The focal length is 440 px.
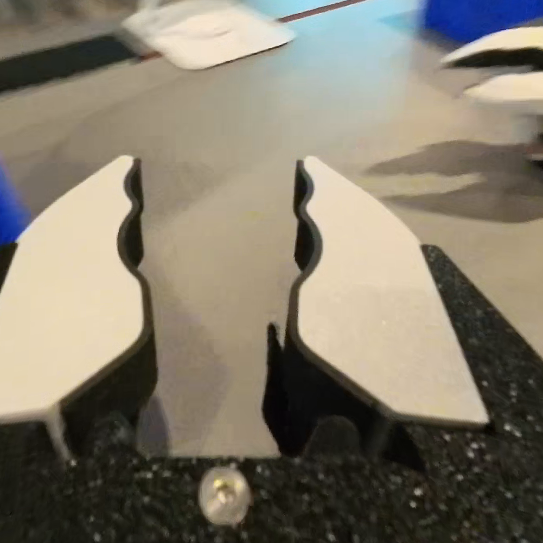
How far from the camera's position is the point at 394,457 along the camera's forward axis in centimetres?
7.3

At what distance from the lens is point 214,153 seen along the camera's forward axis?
392mm

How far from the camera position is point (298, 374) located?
79mm

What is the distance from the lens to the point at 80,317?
0.246 ft

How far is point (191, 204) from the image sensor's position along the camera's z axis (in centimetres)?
34.7

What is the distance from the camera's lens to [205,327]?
28.0 cm

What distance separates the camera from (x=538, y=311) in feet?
1.010

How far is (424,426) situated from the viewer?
0.227 feet

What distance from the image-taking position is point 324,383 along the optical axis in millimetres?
75
